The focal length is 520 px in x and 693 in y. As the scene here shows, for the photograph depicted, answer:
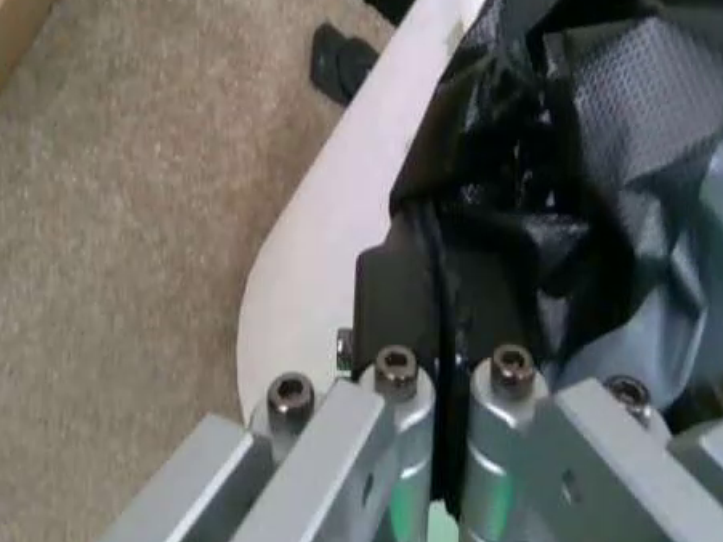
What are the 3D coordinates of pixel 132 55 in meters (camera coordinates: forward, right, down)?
(0.363, -0.160, -0.113)

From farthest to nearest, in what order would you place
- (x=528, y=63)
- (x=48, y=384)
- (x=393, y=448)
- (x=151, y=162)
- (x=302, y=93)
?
1. (x=302, y=93)
2. (x=151, y=162)
3. (x=48, y=384)
4. (x=528, y=63)
5. (x=393, y=448)

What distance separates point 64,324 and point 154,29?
174 mm

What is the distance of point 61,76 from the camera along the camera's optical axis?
33.4 centimetres

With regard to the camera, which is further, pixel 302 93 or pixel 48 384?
pixel 302 93

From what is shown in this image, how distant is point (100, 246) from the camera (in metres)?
0.321

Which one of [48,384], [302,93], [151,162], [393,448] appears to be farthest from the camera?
[302,93]

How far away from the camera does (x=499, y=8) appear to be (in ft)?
0.413

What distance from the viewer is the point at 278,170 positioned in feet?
1.337

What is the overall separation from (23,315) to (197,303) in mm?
96

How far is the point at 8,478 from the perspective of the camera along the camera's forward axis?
26.7 centimetres

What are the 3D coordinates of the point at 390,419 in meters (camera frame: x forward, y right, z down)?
(0.085, 0.005, 0.018)

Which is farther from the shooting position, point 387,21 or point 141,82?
point 387,21

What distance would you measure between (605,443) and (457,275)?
4.7 centimetres

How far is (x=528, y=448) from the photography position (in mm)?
87

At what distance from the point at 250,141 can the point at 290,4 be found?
118 mm

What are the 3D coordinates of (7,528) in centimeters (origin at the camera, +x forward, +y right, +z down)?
(26.1, -17.1, 9.3)

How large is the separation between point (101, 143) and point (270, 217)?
0.389 feet

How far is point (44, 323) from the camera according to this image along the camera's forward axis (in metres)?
0.293

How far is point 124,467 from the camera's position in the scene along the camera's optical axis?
0.970 feet

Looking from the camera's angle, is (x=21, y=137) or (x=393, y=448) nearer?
(x=393, y=448)

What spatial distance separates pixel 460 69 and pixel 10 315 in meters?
0.272

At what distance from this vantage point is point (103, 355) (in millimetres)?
305
